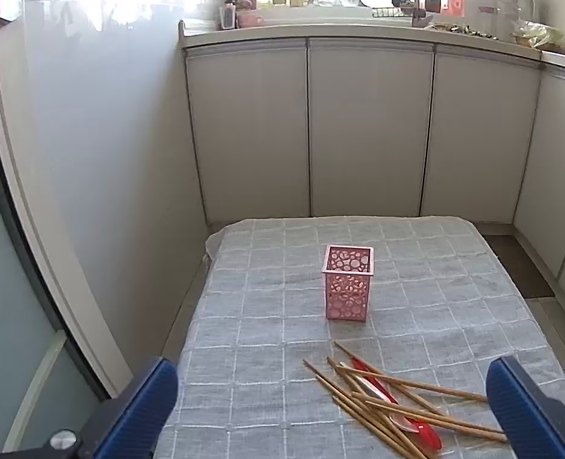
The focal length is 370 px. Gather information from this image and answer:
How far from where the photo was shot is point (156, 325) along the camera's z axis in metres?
0.901

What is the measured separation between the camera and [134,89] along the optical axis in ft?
2.570

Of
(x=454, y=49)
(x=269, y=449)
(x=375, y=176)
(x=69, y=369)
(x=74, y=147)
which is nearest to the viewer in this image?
(x=269, y=449)

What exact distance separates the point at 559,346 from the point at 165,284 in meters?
1.137

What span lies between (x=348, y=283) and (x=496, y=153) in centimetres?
102.5

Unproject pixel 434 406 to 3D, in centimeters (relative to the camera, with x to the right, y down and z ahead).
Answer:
(18.5, 22.0, 39.4)

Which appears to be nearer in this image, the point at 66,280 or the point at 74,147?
the point at 66,280

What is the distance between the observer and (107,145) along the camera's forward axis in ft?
2.270

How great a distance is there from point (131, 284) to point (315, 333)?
0.475m

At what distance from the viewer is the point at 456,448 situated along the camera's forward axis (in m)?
0.339

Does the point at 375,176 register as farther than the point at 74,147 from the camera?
Yes

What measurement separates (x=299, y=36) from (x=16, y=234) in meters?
0.993

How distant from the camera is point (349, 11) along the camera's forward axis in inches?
51.59

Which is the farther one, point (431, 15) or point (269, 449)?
point (431, 15)

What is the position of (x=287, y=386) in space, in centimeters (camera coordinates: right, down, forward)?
(0.3, 20.1, 44.9)

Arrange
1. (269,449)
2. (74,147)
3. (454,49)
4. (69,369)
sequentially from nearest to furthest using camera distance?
(269,449)
(69,369)
(74,147)
(454,49)

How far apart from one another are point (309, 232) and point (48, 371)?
0.572 m

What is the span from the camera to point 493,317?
0.518m

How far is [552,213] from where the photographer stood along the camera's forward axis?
1.052 m

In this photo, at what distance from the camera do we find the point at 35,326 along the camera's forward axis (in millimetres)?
375

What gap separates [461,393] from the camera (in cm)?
39.9

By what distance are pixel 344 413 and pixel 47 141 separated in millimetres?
594

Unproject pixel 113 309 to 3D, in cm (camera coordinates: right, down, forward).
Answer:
(-35.6, 15.8, 70.4)
